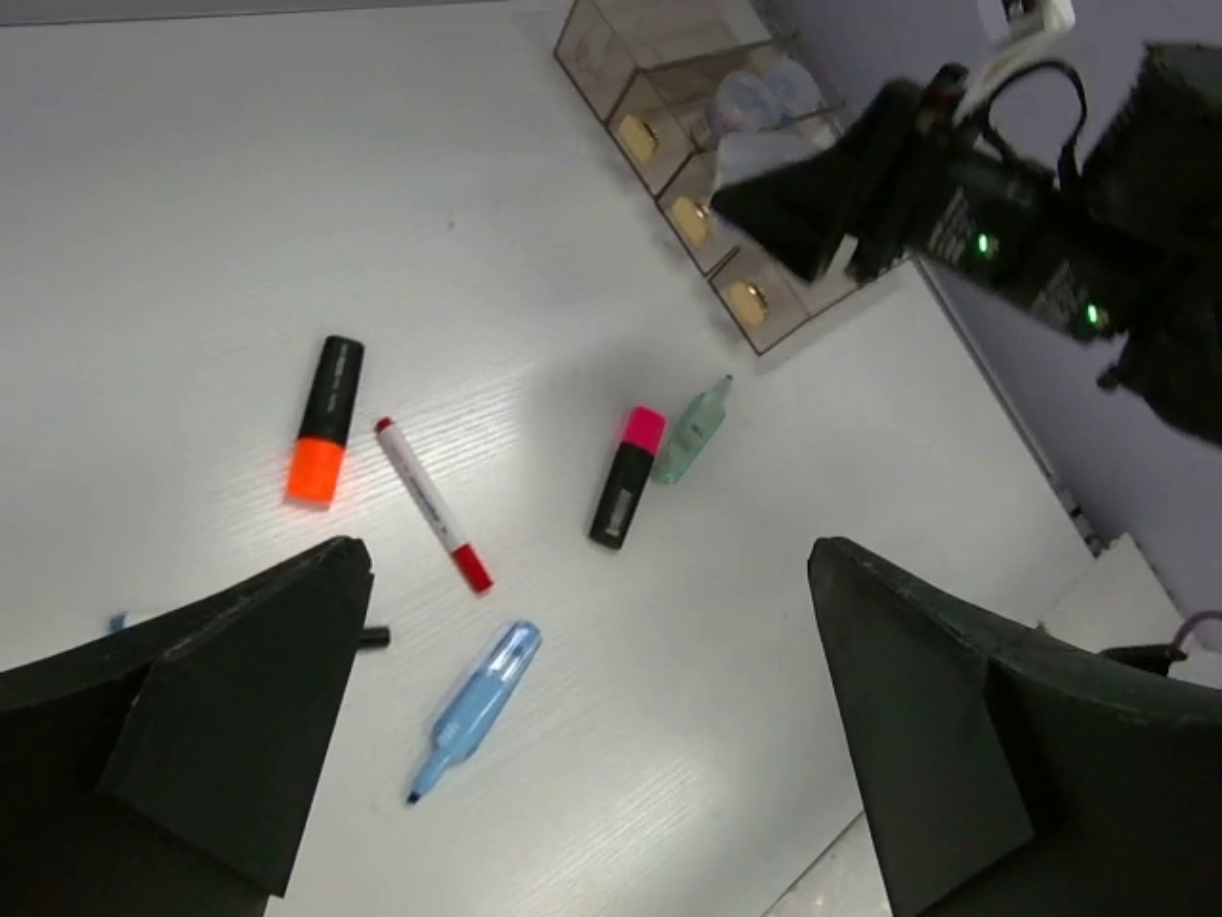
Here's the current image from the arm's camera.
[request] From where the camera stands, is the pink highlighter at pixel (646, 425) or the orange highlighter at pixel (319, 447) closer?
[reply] The nearer one is the orange highlighter.
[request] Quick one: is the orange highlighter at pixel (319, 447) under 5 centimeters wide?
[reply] Yes.
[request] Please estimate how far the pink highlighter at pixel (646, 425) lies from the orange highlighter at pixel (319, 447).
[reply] Roughly 9 inches.
